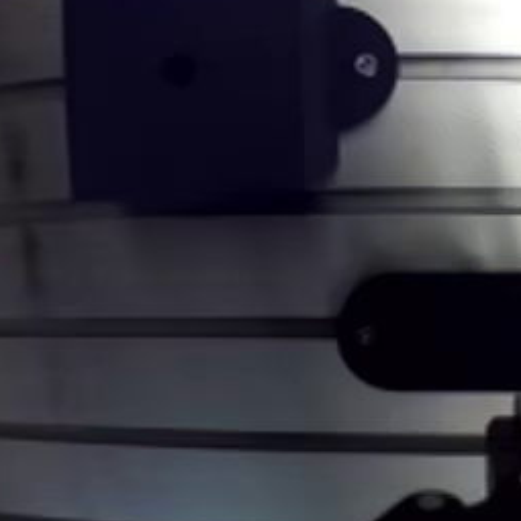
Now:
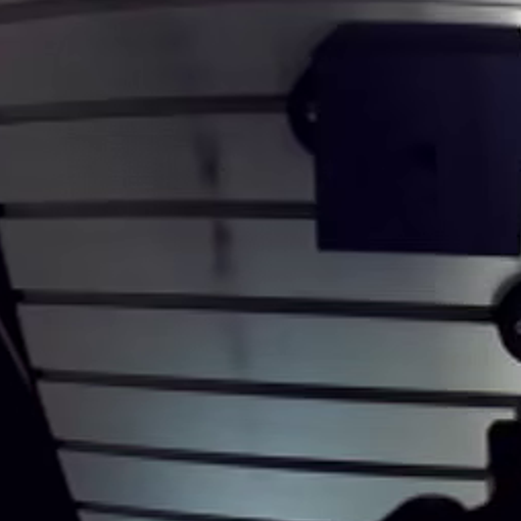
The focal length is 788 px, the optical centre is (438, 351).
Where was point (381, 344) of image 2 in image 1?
[208, 372]
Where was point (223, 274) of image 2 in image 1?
[37, 292]
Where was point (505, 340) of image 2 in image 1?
[348, 358]
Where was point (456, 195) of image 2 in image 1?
[219, 116]
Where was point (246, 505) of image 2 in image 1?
out of view
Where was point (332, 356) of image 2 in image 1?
[156, 389]
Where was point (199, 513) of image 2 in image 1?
out of view
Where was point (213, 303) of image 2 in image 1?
[30, 329]
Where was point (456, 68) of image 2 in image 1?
out of view
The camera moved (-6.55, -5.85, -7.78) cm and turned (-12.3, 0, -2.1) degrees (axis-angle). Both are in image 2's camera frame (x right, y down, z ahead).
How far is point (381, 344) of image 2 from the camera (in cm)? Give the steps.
In image 1: (208, 372)
Lens distortion: too large to triangulate
Depth by eye ≈ 38.5 cm
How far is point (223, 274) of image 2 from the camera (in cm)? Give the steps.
In image 1: (37, 292)
Lens distortion: too large to triangulate
Depth by eye ≈ 36.7 cm
